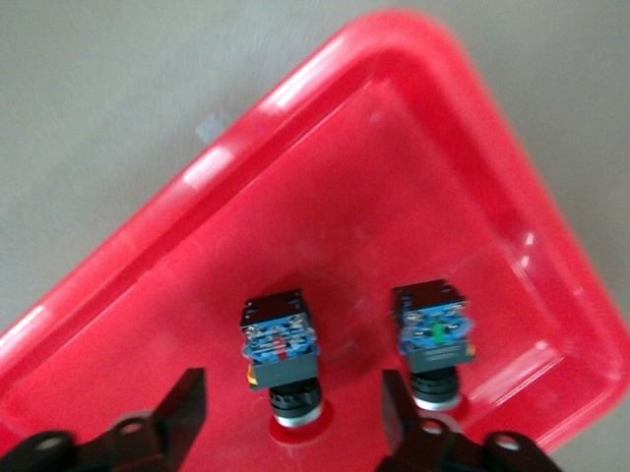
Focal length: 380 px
Left of the end effector or right of it, where's the red tray seen at [377, 174]? right
Distance from the jaw tips to the red tray seen at [377, 174] along the approach axis, in millimeters? Number only. 43
